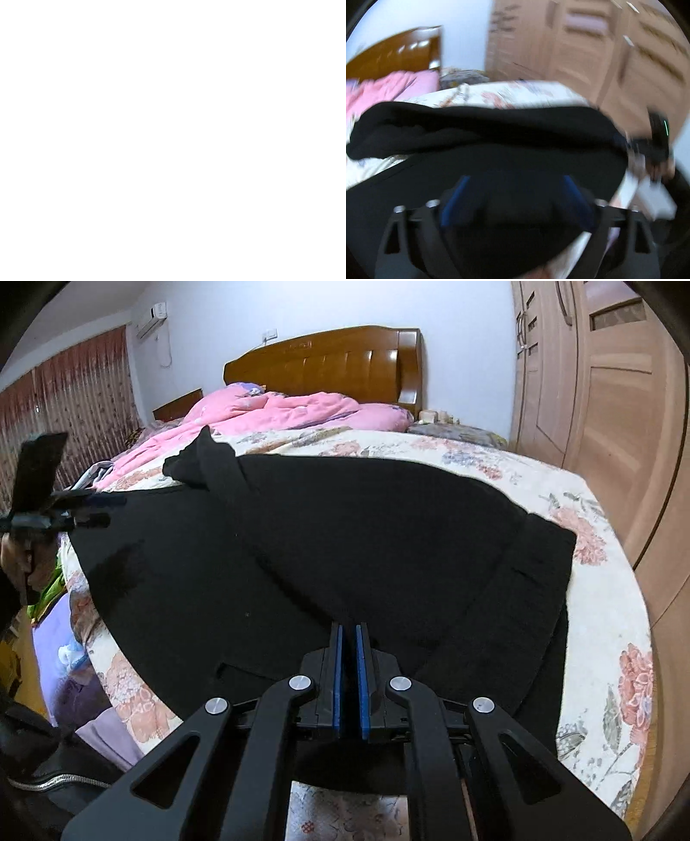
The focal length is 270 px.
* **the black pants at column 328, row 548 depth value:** 0.199 m.
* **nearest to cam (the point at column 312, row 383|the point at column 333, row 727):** The point at column 333, row 727.
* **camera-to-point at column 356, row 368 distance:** 1.357 m.
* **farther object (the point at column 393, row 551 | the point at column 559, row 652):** The point at column 393, row 551.
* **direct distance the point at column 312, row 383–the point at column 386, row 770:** 1.990 m.
